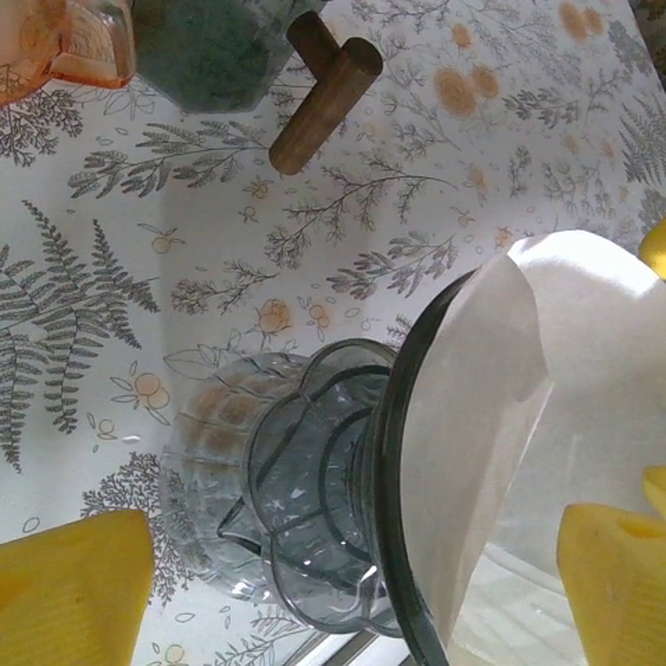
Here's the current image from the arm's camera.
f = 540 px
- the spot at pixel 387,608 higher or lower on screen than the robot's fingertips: Lower.
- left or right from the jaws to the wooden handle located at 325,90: Left.
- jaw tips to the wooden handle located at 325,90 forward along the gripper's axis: 18.9 centimeters.
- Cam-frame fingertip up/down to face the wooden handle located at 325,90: Up.
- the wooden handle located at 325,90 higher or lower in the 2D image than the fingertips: Higher.
